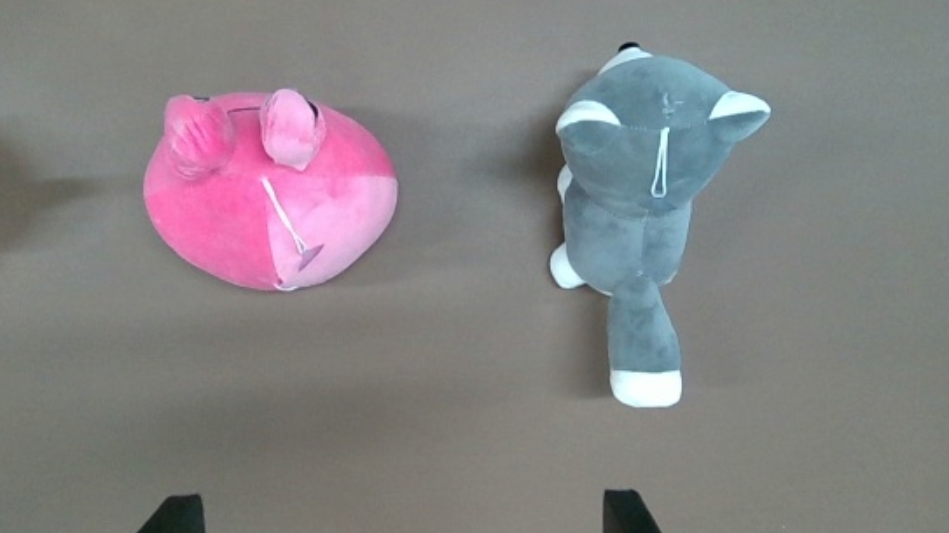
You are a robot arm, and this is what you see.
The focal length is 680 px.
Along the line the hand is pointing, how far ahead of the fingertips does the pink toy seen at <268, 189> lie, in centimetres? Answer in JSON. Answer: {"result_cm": 30.1}
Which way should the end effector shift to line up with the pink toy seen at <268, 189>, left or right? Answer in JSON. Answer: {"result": "left"}
